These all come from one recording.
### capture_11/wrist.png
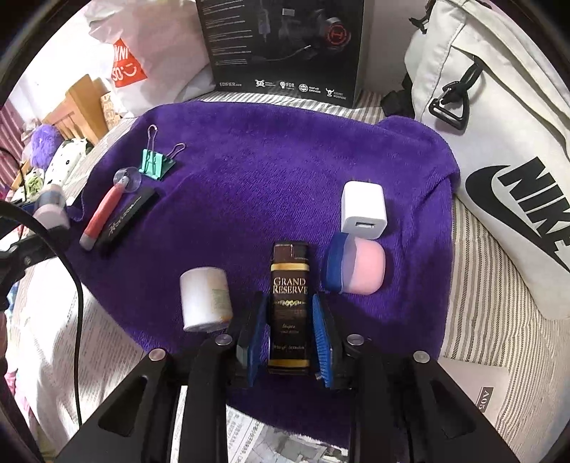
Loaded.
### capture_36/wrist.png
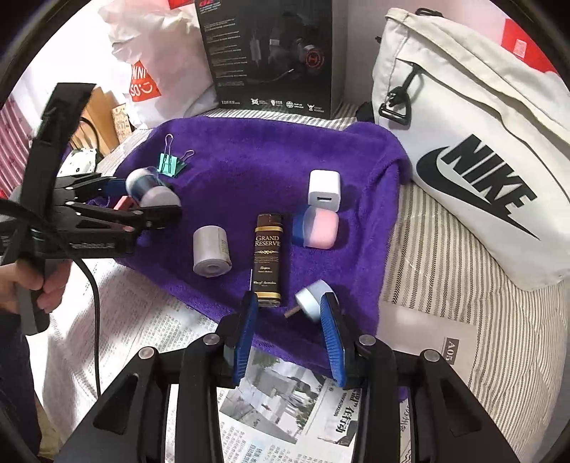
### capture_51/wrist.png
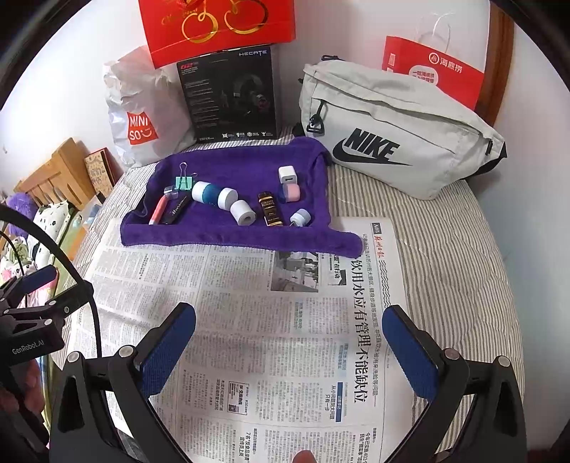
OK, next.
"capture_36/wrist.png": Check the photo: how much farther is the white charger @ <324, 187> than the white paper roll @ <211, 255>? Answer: 0.029 m
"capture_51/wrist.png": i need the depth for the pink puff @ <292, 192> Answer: 0.343 m
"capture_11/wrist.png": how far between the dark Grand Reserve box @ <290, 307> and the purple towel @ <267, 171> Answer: 0.114 m
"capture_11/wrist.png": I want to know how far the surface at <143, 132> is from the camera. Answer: 0.202 m
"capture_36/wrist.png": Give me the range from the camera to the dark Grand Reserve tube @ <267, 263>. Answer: 0.163 m
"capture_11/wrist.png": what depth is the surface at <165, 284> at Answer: 0.138 m
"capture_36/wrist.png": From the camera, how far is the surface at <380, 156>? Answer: 0.190 m
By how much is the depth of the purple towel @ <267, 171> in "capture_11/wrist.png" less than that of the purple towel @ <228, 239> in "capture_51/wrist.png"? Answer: 0.123 m
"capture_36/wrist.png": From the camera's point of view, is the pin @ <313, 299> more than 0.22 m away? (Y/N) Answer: N
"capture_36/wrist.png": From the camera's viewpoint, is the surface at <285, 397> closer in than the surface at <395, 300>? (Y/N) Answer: Y
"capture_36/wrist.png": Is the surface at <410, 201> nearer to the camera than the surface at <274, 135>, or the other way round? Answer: the surface at <410, 201>
